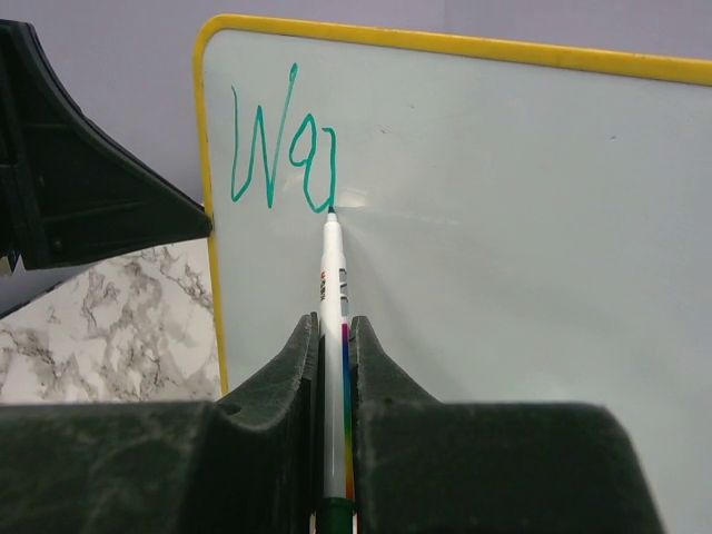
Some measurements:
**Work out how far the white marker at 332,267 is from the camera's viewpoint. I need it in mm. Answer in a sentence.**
The white marker at 332,267 lies at roughly 161 millimetres from the camera.

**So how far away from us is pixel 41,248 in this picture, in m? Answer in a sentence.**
The camera is separated from pixel 41,248 by 0.19 metres.

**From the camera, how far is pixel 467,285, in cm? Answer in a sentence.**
From where the picture was taken, pixel 467,285 is about 17 centimetres away.

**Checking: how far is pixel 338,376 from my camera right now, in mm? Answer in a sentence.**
The camera sees pixel 338,376 at a depth of 118 millimetres.

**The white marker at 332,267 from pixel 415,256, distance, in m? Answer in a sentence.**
A straight line from the white marker at 332,267 to pixel 415,256 would be 0.04 metres long.

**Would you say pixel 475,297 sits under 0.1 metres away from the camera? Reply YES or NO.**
NO

